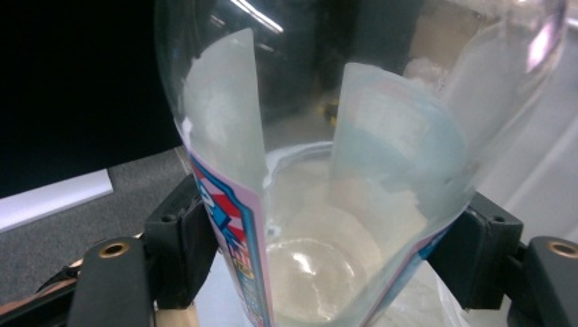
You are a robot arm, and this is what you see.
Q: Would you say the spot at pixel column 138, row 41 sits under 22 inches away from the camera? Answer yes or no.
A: No
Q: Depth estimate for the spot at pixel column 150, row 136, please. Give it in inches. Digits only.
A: 51.4
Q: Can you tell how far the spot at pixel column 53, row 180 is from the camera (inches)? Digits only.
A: 47.9
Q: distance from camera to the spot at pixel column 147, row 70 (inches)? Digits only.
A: 42.6
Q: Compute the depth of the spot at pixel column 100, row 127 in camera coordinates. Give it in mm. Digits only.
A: 1161
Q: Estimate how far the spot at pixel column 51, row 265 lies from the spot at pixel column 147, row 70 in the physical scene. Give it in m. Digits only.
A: 0.807
